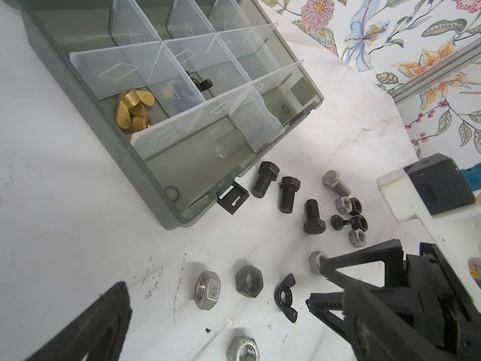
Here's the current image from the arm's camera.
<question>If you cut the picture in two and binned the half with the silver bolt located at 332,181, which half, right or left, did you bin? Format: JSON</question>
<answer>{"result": "right"}</answer>
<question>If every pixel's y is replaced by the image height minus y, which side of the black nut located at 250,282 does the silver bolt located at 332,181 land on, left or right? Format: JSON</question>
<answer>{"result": "right"}</answer>
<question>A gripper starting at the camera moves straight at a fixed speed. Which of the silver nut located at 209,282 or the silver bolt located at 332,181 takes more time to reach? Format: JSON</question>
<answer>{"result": "the silver bolt"}</answer>
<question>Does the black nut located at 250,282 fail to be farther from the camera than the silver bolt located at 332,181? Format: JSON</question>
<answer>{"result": "yes"}</answer>
